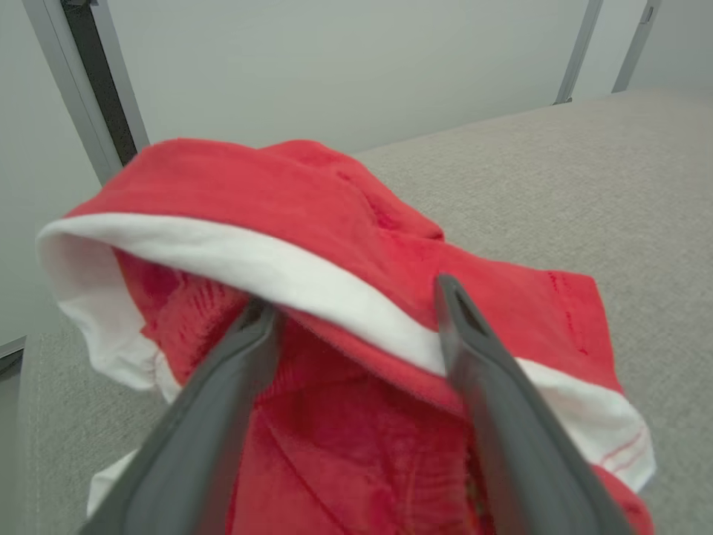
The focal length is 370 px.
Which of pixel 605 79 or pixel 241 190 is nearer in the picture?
pixel 241 190

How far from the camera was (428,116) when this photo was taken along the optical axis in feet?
2.543

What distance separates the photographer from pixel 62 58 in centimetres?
39.2

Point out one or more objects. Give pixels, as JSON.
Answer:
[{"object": "red garment", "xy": [338, 223]}]

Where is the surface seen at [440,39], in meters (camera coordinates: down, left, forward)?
(-0.432, -0.158, 0.673)

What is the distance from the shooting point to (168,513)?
2.08 inches

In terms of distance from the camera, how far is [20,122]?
39.8 cm

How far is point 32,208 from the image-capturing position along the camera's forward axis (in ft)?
1.475

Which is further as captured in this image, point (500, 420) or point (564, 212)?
point (564, 212)

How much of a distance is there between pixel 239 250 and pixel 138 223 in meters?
0.026

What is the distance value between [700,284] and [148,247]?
0.277m

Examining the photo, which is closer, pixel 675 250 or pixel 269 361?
pixel 269 361

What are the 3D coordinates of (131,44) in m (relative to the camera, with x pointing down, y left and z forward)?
(-0.265, 0.267, 0.422)

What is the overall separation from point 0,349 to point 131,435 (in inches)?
21.77

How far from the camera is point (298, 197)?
106mm

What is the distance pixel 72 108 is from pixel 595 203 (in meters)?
0.559

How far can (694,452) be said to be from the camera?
13.3 centimetres

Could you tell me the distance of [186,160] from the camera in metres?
0.102
